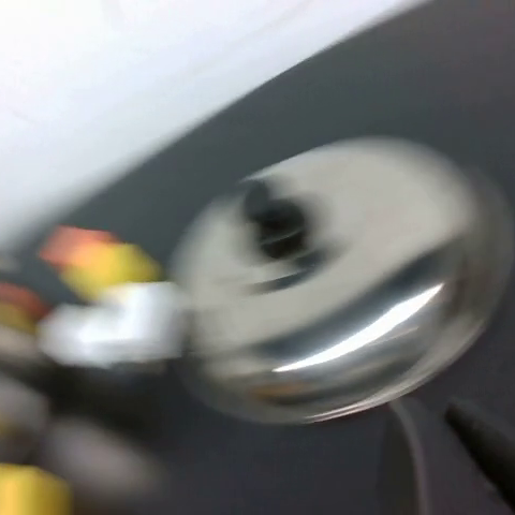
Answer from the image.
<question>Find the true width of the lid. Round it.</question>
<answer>19 centimetres.</answer>
